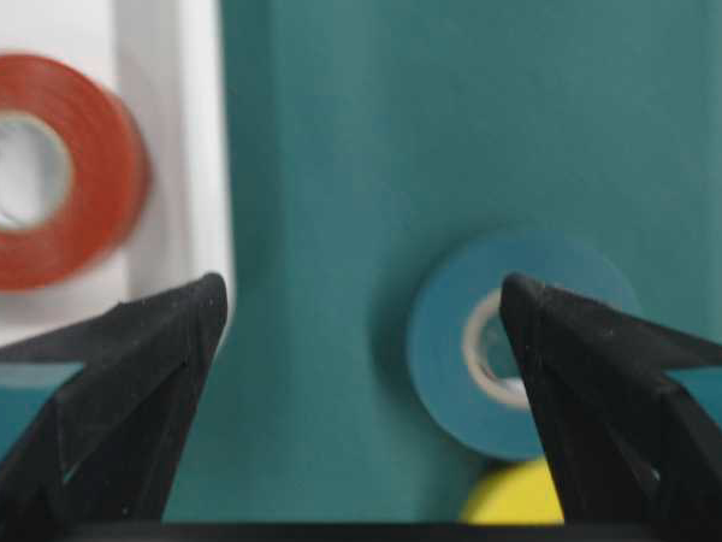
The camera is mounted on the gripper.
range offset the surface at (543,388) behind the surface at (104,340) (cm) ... 2.9
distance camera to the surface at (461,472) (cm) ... 25.1
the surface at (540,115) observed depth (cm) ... 24.7
